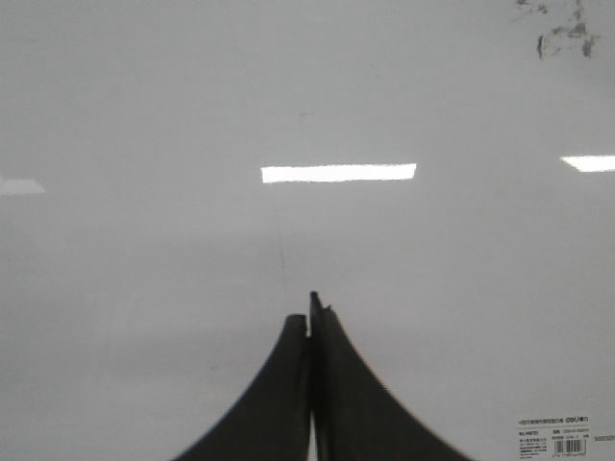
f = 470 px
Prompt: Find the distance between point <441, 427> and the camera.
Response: 32 cm from the camera.

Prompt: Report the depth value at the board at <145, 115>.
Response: 32 cm or so.

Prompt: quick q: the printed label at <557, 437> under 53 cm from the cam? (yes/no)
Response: yes

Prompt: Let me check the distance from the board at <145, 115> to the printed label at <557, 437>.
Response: ~35 cm

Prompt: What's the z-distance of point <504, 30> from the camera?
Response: I'd estimate 32 cm.

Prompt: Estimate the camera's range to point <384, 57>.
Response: Approximately 32 cm.

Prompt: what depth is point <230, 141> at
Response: Somewhere near 32 cm.

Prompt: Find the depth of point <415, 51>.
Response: 32 cm.

